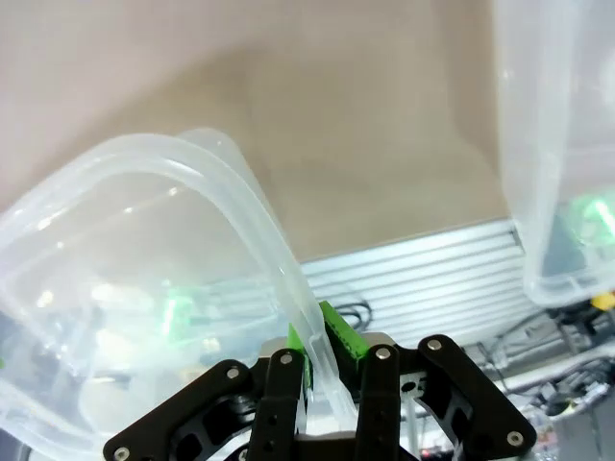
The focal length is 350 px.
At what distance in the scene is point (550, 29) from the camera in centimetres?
15.4

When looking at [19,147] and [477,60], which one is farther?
[19,147]

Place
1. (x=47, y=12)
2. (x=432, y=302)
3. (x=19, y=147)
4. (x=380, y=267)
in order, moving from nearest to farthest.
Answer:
(x=47, y=12) < (x=19, y=147) < (x=380, y=267) < (x=432, y=302)

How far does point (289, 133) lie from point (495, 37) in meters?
0.147

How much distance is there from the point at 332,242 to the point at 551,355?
2.145ft

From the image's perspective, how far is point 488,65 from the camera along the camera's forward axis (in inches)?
7.04

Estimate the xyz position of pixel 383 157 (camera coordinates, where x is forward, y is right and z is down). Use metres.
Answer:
(0.229, 0.052, -0.055)

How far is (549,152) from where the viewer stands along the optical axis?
217 mm

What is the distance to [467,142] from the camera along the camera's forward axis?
0.715 feet

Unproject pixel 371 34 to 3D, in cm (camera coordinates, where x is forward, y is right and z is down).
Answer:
(17.2, 3.6, -11.5)

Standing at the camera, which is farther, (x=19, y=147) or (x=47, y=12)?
(x=19, y=147)

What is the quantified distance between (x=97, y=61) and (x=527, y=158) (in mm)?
309

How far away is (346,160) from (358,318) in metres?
0.423

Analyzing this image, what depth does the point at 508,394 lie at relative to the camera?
2.046 feet

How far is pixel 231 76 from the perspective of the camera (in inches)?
7.49

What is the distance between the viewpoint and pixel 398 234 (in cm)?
27.8

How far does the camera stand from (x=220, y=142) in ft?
0.725

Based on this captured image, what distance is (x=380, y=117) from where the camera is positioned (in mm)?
209

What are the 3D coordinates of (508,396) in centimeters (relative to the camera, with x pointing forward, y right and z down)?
(62.6, 44.4, 34.9)

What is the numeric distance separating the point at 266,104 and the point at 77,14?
5.60 inches

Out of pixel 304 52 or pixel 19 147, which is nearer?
pixel 304 52

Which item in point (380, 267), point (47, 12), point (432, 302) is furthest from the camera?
point (432, 302)

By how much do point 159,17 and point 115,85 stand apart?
56mm
